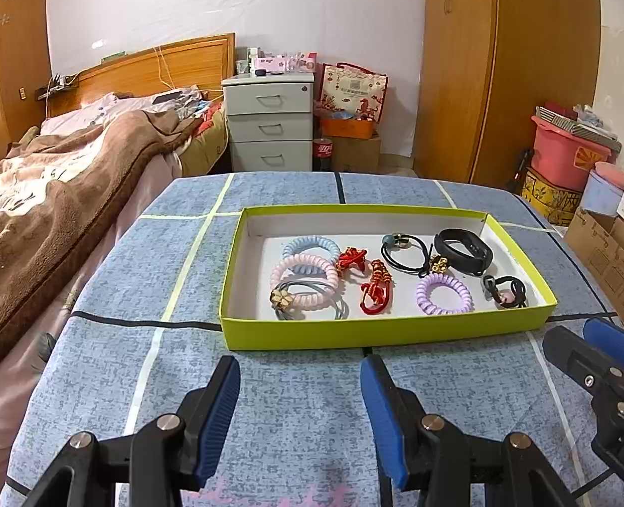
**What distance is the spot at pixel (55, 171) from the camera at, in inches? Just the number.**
29.0

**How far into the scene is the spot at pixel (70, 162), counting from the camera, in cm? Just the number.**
81.3

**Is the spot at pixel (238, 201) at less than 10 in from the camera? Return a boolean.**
false

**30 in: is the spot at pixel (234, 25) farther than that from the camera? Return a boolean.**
true

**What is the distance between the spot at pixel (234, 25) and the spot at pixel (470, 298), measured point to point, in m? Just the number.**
1.838

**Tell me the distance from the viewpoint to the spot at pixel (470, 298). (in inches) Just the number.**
9.5

